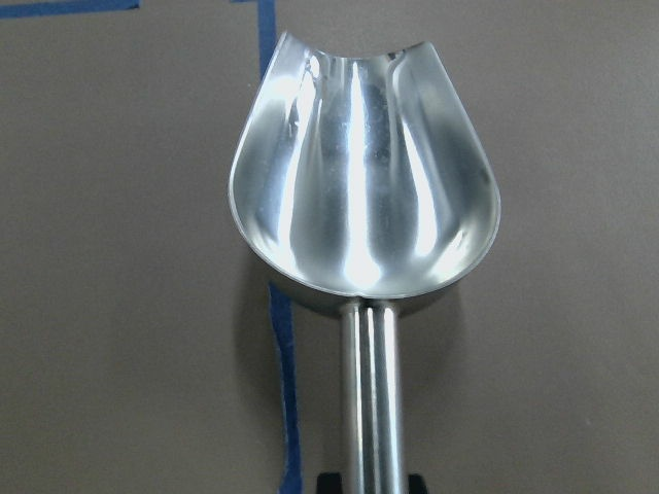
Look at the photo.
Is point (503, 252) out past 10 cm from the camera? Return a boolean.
true
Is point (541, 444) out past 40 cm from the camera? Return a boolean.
false
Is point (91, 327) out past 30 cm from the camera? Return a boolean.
false
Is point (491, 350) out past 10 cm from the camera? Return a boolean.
true
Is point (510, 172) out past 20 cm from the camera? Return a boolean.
true
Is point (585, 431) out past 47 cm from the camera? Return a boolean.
false
